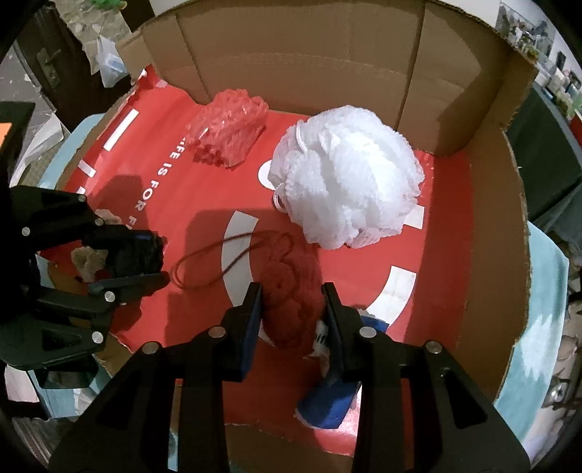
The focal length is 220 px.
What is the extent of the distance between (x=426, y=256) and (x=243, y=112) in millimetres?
167

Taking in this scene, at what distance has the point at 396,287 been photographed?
5.17 inches

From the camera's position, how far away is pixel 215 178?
0.178 m

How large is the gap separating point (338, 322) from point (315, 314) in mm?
15

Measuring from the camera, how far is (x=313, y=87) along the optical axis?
165mm

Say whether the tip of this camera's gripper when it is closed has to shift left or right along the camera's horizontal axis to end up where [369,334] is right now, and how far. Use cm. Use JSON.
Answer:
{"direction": "right", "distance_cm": 2.9}

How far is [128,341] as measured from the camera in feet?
0.398

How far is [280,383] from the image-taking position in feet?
0.373

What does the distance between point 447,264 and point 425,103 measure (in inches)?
4.75

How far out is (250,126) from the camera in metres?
0.160

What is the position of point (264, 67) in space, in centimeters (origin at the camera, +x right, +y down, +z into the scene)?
(-2.2, -14.7, 16.1)

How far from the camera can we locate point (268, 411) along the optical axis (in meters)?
0.106

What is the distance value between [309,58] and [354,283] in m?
0.172

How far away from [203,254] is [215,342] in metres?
0.092

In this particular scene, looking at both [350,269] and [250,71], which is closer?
[350,269]

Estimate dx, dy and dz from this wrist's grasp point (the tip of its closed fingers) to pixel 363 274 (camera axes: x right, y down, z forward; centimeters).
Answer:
(4.7, -0.9, 0.8)

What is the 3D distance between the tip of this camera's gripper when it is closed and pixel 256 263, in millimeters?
32

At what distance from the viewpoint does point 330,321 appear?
9.2cm

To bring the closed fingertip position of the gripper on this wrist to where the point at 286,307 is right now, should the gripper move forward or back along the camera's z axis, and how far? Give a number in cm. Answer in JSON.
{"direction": "back", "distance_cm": 2.8}

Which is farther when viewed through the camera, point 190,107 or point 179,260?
point 190,107

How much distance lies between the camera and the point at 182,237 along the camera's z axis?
15.9 centimetres

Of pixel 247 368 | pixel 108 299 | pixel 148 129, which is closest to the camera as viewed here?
pixel 247 368

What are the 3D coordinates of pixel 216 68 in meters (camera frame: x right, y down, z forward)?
(-0.073, -0.165, 0.173)

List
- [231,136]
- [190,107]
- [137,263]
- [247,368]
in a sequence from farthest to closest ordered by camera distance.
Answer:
[190,107], [231,136], [137,263], [247,368]

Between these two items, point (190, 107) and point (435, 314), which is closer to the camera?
point (435, 314)

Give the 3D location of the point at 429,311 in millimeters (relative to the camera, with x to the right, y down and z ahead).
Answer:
(88, 50, 115)

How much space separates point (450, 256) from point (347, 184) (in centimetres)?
9.1
